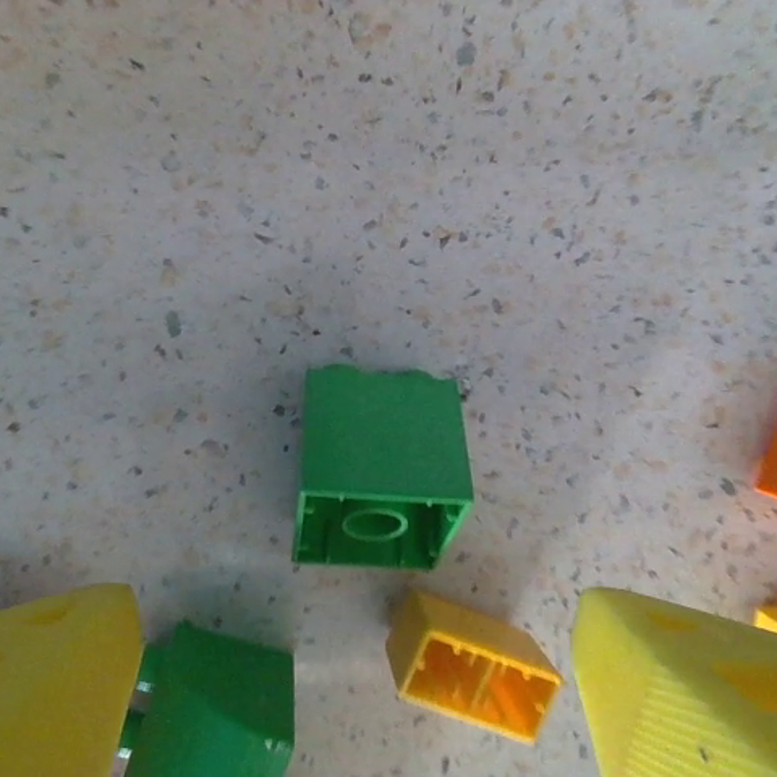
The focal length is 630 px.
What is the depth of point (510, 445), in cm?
14.6
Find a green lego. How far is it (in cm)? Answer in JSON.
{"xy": [387, 478], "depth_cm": 11.5}
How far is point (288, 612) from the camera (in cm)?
14.6
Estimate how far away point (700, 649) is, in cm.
7.0
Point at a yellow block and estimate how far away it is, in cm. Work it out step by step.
Location: (467, 664)
Edges: (389, 636), (552, 695)
Size in pixels = √((552 − 389)² + (695 − 636)²) = 173 px
Actual size ≈ 3.6 cm
Distance from the camera = focal length × actual size / size in pixels = 630 × 3.6 / 173 = 13.1 cm
